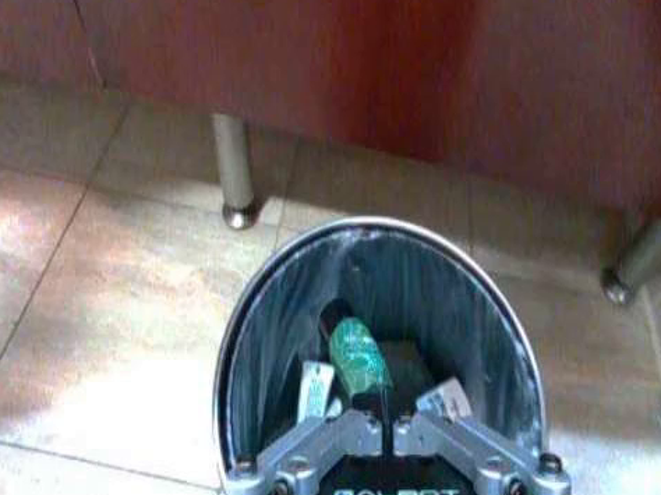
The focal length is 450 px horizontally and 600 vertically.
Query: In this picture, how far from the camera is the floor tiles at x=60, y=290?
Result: Around 622 mm.
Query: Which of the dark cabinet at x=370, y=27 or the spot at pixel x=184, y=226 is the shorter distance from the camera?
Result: The dark cabinet at x=370, y=27 sits closer.
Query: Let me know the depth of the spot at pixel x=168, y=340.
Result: About 599 mm from the camera.
